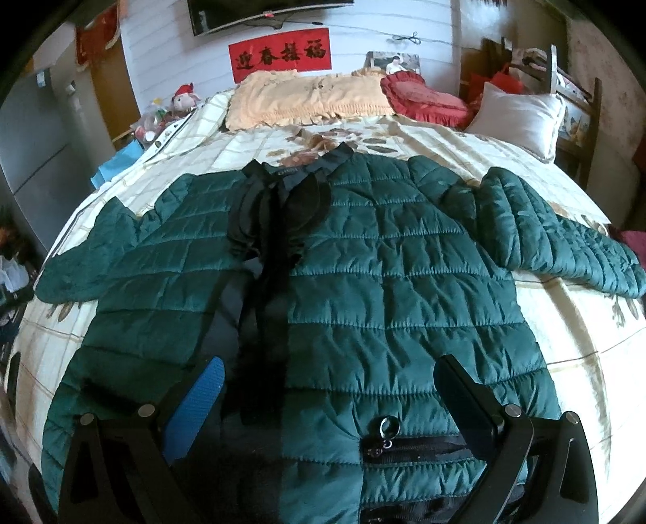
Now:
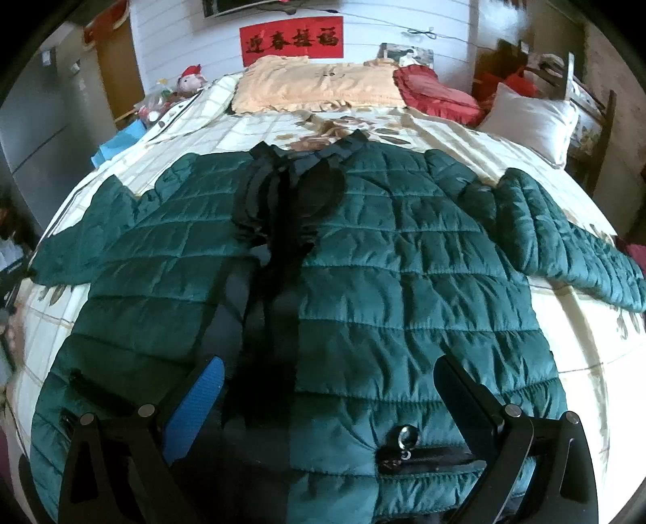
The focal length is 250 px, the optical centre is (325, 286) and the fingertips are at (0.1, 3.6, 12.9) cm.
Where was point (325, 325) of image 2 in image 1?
[311, 328]
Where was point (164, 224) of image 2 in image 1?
[165, 242]
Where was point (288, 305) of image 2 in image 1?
[278, 311]
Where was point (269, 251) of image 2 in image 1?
[261, 263]
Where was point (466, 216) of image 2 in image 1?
[446, 218]
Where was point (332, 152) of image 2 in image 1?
[319, 166]
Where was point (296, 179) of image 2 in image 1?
[286, 195]
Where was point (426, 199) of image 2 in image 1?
[409, 205]
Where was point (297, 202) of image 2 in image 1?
[286, 217]
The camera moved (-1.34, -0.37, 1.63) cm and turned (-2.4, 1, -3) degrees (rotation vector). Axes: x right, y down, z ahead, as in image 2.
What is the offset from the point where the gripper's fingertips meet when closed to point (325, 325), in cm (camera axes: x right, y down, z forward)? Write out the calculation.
Match in image 1: (311, 328)
Lens distortion: small
Without the rotation = (311, 328) rotated by (2.4, -1, 3) degrees = (305, 316)
Disparity in x = 305 - 325 = -20 px
Pixels from centre = 305 - 325 = -20 px
Depth = (focal length * move right - pixels from centre * move ahead) / disparity = (250 * (-1.34) - (-20) * 1.63) / (-20) = (-335 - (-32.6)) / (-20) = -302.4 / (-20) = 15.1 cm
Right of the camera = (x - centre x) * depth / focal length = (325 - 325) * 15.1 / 250 = 0.0 cm
Down from the camera = (y - centre y) * depth / focal length = (325 - 286) * 15.1 / 250 = 2.4 cm
From the fingertips = (right, down, depth) - fingertips = (0.0, 2.4, 15.1) - (0.1, 3.6, 12.9) = (-0.1, -1.2, 2.2) cm
Between the fingers? no
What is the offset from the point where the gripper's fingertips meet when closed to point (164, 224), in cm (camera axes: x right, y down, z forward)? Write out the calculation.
Match in image 1: (165, 242)
Lens distortion: too large to triangulate
Estimated depth ≈ 22.7 cm
Right of the camera ≈ -17.7 cm
Down from the camera ≈ -6.8 cm
From the fingertips = (right, down, depth) - fingertips = (-17.7, -6.8, 22.7) - (0.1, 3.6, 12.9) = (-17.8, -10.4, 9.8) cm
Between the fingers? no
